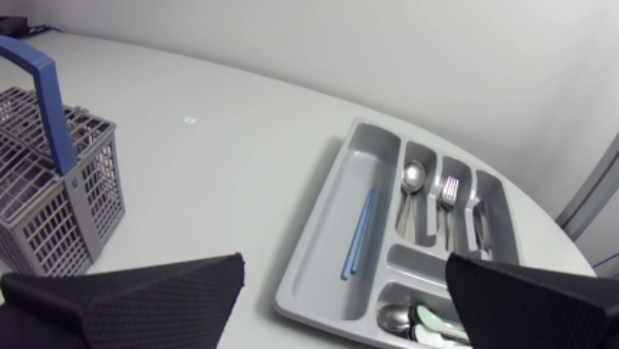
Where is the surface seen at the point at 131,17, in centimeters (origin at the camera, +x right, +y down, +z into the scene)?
(-48.9, -41.3, 70.9)

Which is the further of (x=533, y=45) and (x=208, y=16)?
(x=208, y=16)

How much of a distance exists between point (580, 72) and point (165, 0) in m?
1.022

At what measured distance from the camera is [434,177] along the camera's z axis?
47.6 cm

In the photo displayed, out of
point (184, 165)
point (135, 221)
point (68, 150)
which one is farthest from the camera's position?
point (184, 165)

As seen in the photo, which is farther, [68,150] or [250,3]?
[250,3]

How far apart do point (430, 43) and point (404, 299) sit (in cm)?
53.7

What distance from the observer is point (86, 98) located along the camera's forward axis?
50.3 centimetres

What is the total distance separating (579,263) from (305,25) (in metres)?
0.753

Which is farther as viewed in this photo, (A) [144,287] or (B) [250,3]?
(B) [250,3]

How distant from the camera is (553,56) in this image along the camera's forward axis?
1.819 feet

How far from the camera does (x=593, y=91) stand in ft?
1.836

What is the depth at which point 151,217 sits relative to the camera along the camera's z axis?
34.9 cm

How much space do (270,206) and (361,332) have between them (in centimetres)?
20.2

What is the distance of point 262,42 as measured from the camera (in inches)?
27.48

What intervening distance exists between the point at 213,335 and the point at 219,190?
333 millimetres

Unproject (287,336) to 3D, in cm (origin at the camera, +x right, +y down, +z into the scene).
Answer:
(-2.3, 15.1, 27.9)

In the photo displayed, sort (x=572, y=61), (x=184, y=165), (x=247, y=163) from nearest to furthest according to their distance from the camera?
(x=184, y=165)
(x=247, y=163)
(x=572, y=61)

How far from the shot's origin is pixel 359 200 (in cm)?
45.9

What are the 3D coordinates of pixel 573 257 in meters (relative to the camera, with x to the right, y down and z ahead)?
(0.503, 0.162, 0.462)

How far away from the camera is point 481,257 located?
1.148 ft

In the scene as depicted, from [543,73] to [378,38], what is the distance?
397 millimetres

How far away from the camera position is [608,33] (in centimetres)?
46.8
